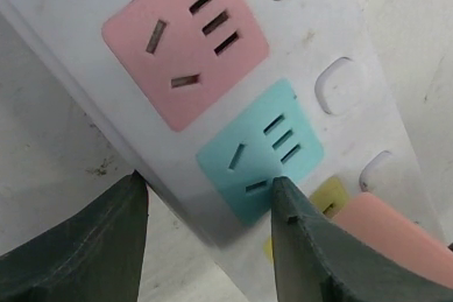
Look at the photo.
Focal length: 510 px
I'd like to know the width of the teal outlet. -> 3.4 centimetres
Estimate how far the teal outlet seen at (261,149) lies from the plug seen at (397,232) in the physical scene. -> 4.3 centimetres
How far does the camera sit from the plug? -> 13.7 centimetres
